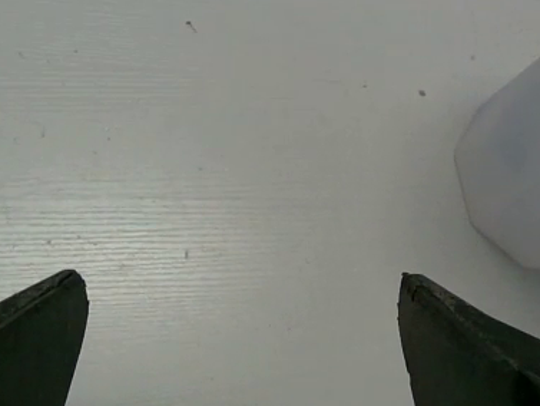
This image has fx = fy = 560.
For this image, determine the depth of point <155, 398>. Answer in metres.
around 0.36 metres
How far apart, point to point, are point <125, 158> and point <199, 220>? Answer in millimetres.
around 67 millimetres
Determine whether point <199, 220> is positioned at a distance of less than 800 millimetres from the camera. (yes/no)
yes
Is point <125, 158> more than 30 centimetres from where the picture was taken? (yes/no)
yes
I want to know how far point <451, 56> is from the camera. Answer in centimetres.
around 51 centimetres
